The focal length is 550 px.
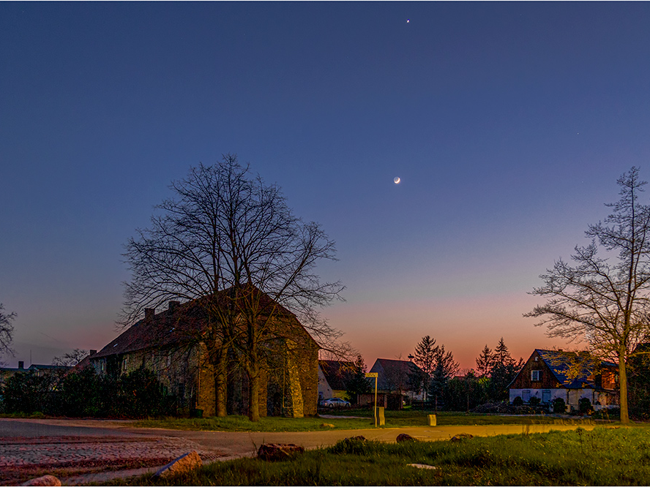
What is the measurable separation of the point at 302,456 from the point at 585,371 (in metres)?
50.0

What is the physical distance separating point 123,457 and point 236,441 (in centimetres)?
625

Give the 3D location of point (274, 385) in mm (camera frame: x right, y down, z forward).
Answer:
(-3372, 9450, 36316)

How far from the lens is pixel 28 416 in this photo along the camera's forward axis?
2818 centimetres

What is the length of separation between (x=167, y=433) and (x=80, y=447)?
22.8ft

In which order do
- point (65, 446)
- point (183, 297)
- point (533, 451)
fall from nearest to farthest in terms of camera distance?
1. point (533, 451)
2. point (65, 446)
3. point (183, 297)

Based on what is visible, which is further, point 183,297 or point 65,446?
point 183,297

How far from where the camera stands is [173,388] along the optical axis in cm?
3672

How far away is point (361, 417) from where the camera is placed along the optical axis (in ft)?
128

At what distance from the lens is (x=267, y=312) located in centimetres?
2936

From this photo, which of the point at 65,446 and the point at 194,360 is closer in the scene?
the point at 65,446

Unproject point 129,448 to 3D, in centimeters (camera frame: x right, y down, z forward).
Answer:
(-497, 522, 1398)

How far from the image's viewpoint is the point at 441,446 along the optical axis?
40.6 ft

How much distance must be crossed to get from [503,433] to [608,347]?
35.8ft

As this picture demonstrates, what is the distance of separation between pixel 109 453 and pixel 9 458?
2147 millimetres

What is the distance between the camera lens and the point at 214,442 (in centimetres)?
1694

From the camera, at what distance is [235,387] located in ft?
117

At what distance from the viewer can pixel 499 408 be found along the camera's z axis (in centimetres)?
5349

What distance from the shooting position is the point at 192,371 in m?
33.7

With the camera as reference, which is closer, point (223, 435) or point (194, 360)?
point (223, 435)

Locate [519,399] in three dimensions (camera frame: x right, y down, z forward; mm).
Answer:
(19810, 15952, 55383)

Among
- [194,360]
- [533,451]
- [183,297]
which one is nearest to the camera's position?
[533,451]

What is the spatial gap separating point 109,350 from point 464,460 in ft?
153
